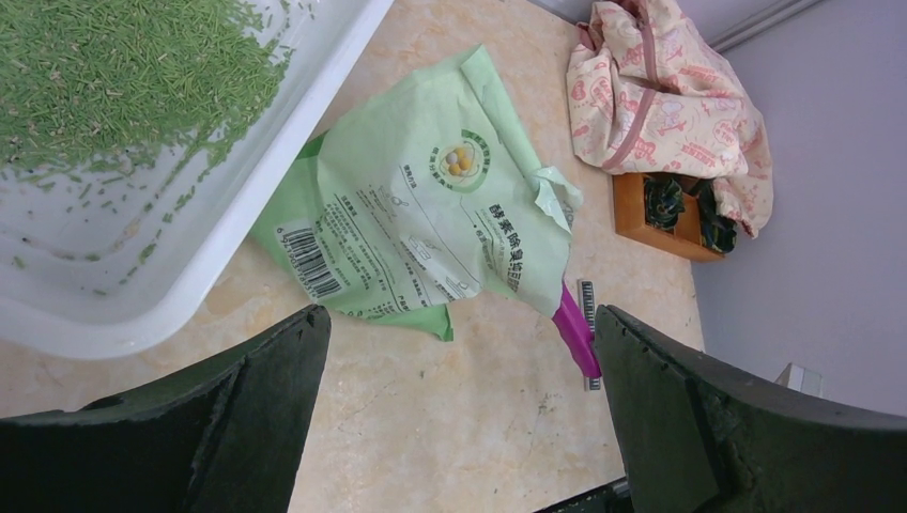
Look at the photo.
Give the lateral move that would center the gripper on the soft green bag @ <411, 218>. Roughly is fine. Answer: 37 mm left
How far forward must the end effector still travel before its fingertips draw level with the purple scoop @ <568, 317>? Roughly is fine. Answer: 150 mm
How far ahead, along the approach direction, is the soft green bag @ <411, 218> from the gripper fingers? Roughly is fine. Answer: 160 mm
I need to line up with the purple scoop @ <568, 317>. How far sideways? Roughly is fine. Answer: 99 mm right
